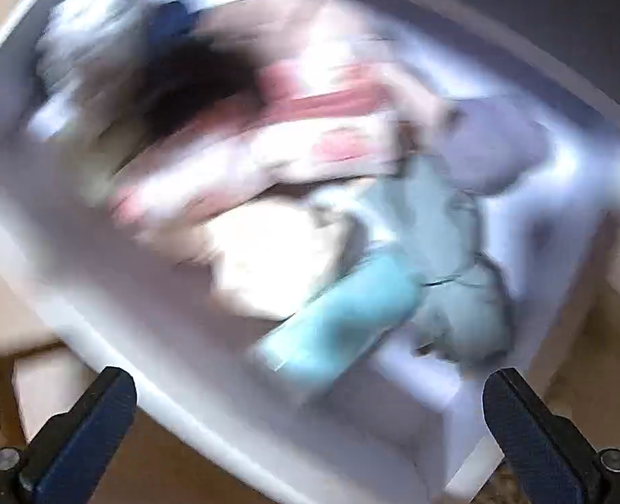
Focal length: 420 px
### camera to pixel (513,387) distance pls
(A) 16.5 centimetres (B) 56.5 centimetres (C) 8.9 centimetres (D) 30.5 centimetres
(C) 8.9 centimetres

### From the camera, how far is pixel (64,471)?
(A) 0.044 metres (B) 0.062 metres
(B) 0.062 metres

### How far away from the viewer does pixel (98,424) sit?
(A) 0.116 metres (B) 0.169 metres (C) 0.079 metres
(C) 0.079 metres

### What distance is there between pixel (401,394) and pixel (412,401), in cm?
0.8 centimetres

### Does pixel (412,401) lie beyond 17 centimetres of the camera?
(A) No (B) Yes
(B) Yes

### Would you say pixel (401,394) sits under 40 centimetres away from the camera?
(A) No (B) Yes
(B) Yes

